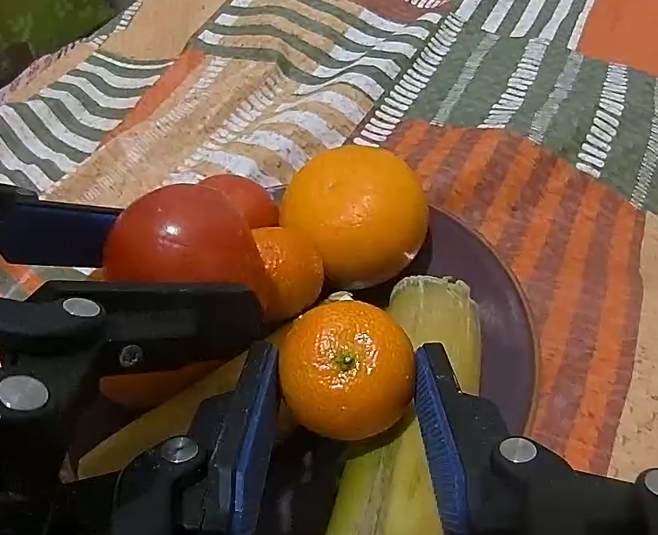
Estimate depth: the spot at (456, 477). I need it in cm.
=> 7.4 cm
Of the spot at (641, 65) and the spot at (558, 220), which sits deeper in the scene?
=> the spot at (641, 65)
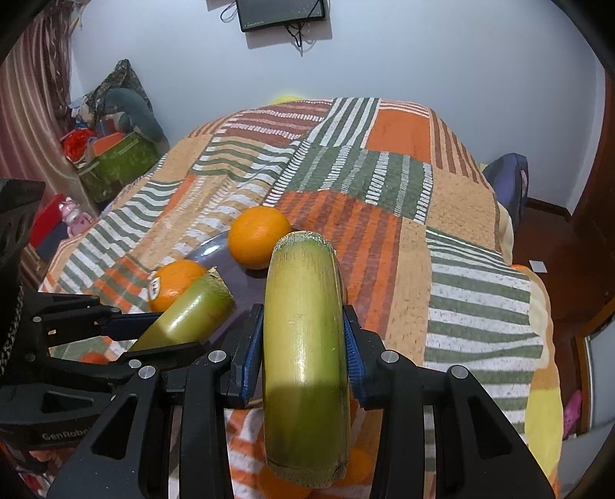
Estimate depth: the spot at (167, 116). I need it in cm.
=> 114.4 cm
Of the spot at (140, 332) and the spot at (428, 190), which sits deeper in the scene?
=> the spot at (428, 190)
